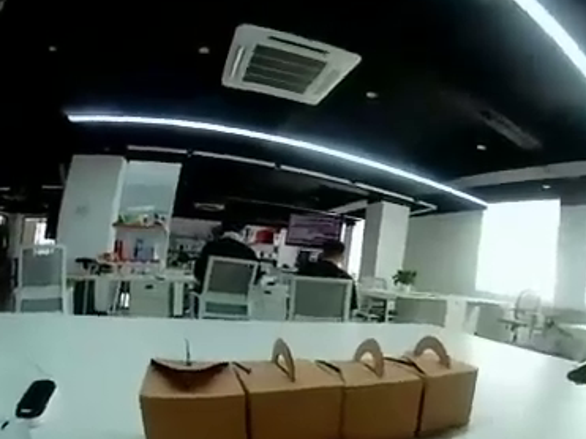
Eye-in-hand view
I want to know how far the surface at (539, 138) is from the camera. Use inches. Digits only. 112.3
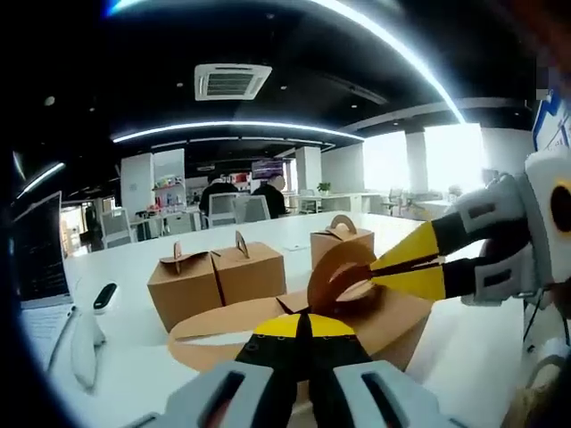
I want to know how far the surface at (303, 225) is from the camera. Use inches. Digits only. 36.3
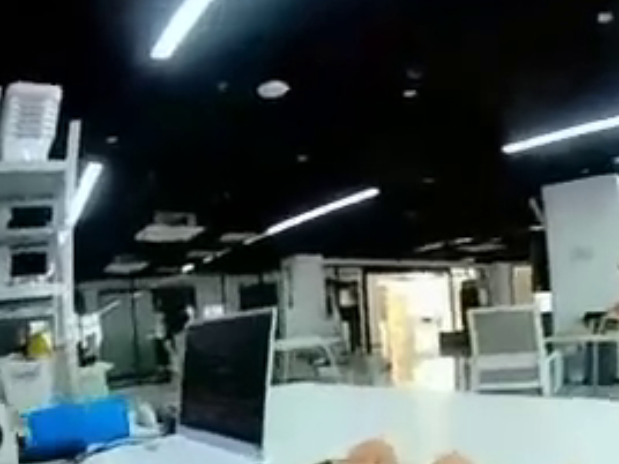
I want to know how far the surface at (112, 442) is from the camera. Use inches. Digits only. 40.0
